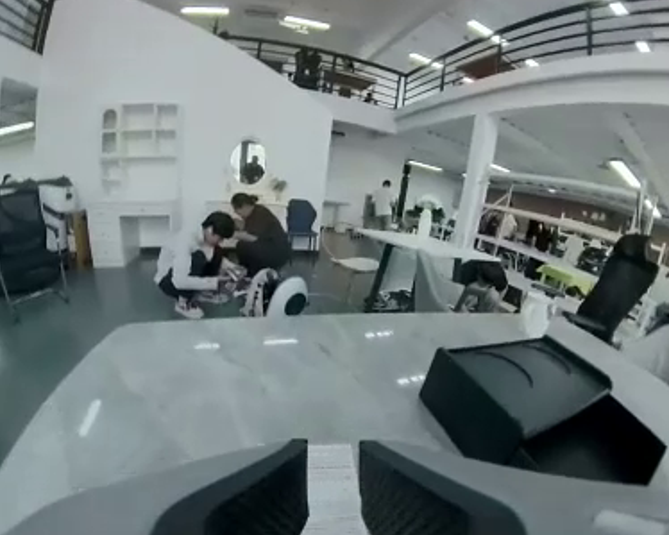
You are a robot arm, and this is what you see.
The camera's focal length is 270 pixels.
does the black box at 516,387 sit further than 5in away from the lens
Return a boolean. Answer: true
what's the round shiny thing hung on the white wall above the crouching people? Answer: a mirror
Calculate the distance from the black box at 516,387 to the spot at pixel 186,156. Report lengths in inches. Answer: approx. 147.8in
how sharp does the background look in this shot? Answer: it's a bit soft and blurry, so small details back there are hard to make out.
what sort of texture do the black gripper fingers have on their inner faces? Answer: they have a fine ridged, grid-like texture.
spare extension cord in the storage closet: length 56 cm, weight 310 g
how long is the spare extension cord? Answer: 56 cm
